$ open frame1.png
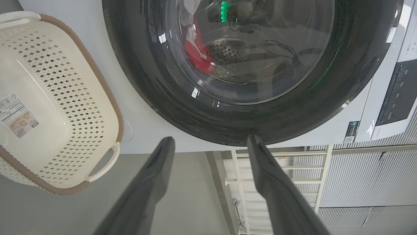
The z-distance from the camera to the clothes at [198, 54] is 0.443m.
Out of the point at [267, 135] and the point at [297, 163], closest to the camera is the point at [267, 135].
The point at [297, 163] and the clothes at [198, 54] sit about 1.650m from each other.
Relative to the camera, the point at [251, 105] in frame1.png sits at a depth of 0.442m.
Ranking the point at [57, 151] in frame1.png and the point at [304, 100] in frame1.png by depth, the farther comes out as the point at [57, 151] in frame1.png.
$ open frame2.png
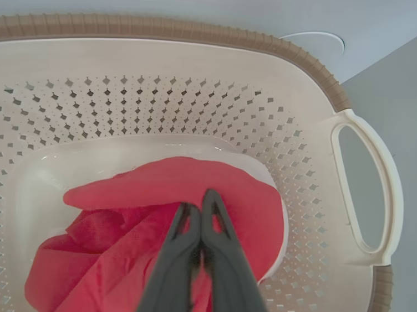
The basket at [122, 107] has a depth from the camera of 0.258m.
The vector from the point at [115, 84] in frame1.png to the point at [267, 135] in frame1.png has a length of 0.386m.
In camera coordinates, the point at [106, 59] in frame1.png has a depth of 0.441m.
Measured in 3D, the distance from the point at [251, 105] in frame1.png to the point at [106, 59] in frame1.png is 0.355m.
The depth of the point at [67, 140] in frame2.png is 0.280m.
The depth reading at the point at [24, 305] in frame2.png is 0.215m.
